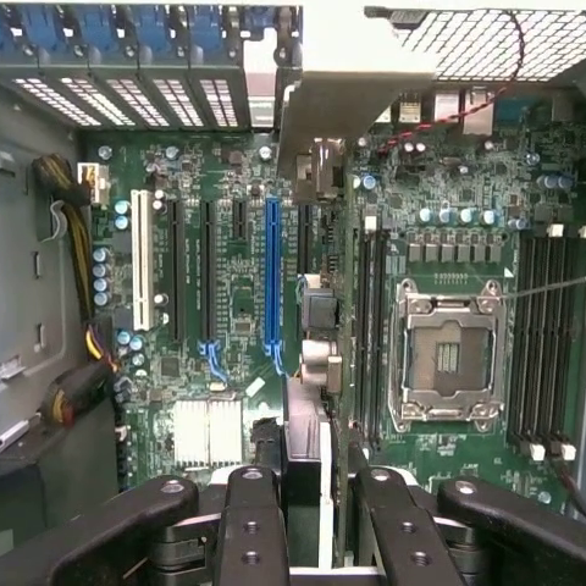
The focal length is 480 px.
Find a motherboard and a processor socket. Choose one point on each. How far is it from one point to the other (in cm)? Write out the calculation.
Motherboard: at (435, 274), depth ≈ 31.1 cm
Processor socket: at (446, 353), depth ≈ 31.5 cm
Difference across the image ≈ 5.3 cm
Depth difference = 31.5 − 31.1 = 0.4 cm
Straight-line distance = √(difference across the image² + depth difference²) = √(5.3² + 0.4²) = 5.3 cm
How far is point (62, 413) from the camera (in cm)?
24.6
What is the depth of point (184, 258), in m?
0.306
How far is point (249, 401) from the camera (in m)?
0.317
